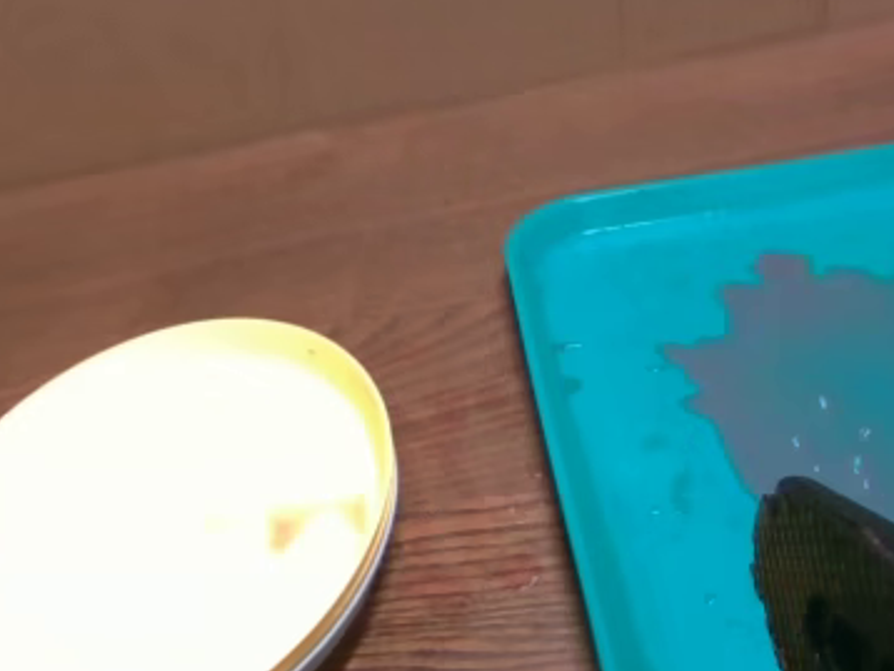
Determine if the end effector, advanced 100 millimetres along its pointing direction, would still be short of the turquoise tray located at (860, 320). Reply YES or NO.
YES

Estimate the left/right move needed to align the gripper with the turquoise tray. Report lengths in millimetres.
right: 200 millimetres

